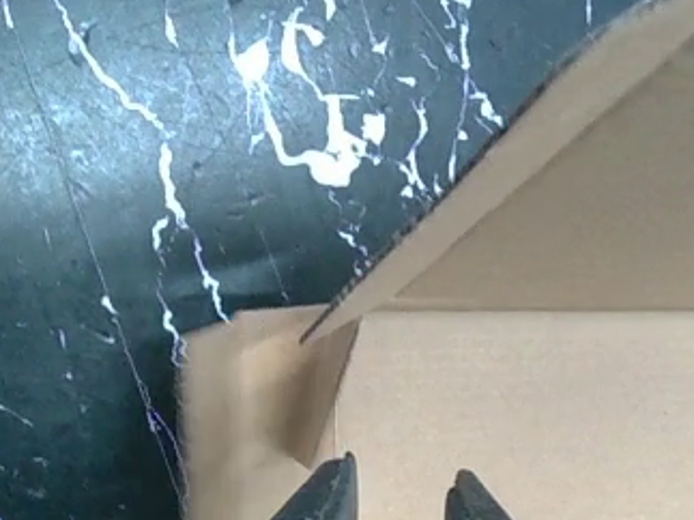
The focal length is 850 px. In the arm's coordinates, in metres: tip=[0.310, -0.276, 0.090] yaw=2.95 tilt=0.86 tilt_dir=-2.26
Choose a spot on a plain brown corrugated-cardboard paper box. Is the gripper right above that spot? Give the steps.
Plain brown corrugated-cardboard paper box: pixel (654, 323)
Going straight down, the gripper lands at: (263, 416)
Offset right in the picture ≈ 0.112 m
Offset up in the picture ≈ 0.021 m
Picture right, in the arm's axes = (cos(yaw), sin(yaw)) = (cos(2.95), sin(2.95)) = (-0.982, 0.190)
Picture up, in the arm's axes = (-sin(yaw), cos(yaw)) = (-0.190, -0.982)
Move = offset right × picture right + offset up × picture up = 0.112 × (-0.982, 0.190) + 0.021 × (-0.190, -0.982) = (-0.114, 0.001) m
Goal = tip + move = (0.310, -0.276) + (-0.114, 0.001) = (0.196, -0.275) m
Length of the move = √((-0.114)² + 0.001²) = 0.114 m
Lined up (within 0.02 m)? 0.114 ≥ 0.02, so no
